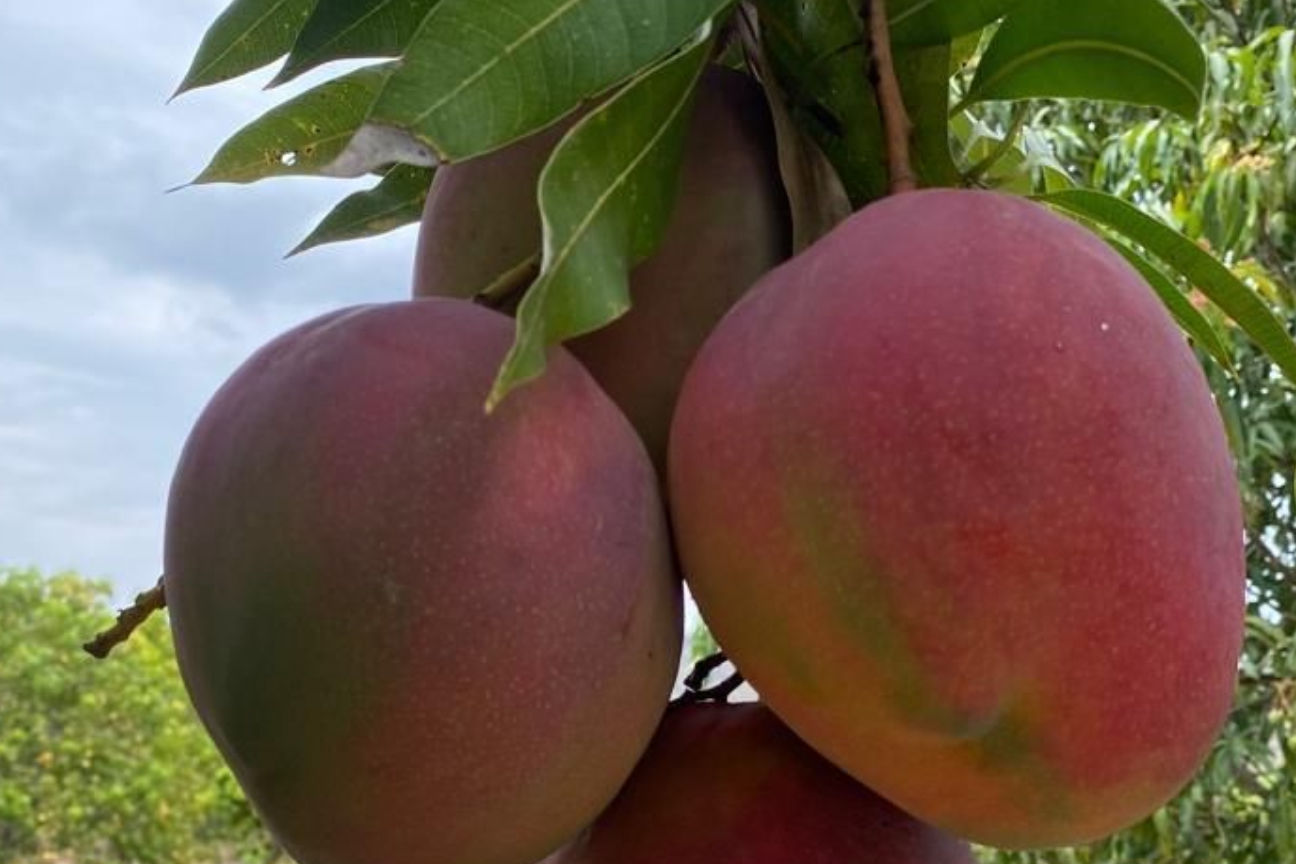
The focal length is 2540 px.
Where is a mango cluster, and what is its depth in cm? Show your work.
Pixel: (833, 560)
Opposite edges: (245, 782), (1229, 464)
Span in the image = sqrt((1229 - 245)^2 + (782 - 464)^2) = 1034 px
Physical span ≈ 18.9 cm
Distance from the camera = focal length * physical span / span in the image = 2540 * 18.9 / 1034 = 46.4 cm
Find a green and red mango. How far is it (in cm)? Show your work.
Pixel: (969, 520)
Opposite edges: (833, 230), (1117, 829)
Span in the image = sqrt((1117 - 833)^2 + (829 - 230)^2) = 663 px
Physical span ≈ 11.8 cm
Distance from the camera = focal length * physical span / span in the image = 2540 * 11.8 / 663 = 45.2 cm
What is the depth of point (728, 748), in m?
0.523
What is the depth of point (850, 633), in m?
0.453
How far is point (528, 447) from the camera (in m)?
0.458
